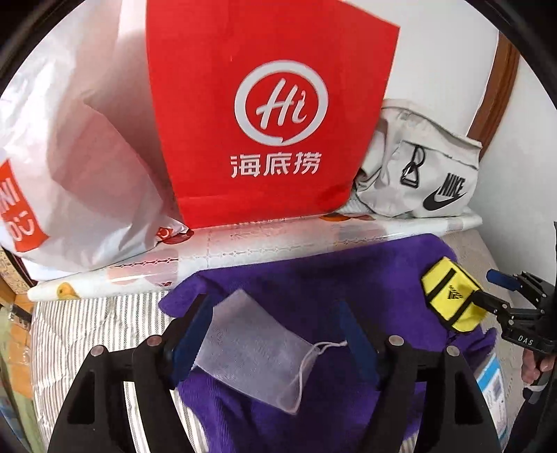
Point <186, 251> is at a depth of 20 cm.
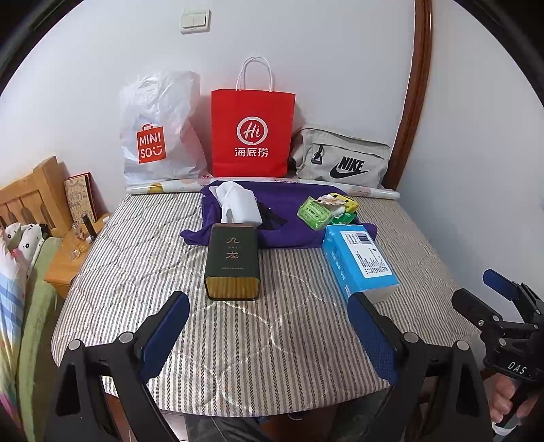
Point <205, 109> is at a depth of 53 cm.
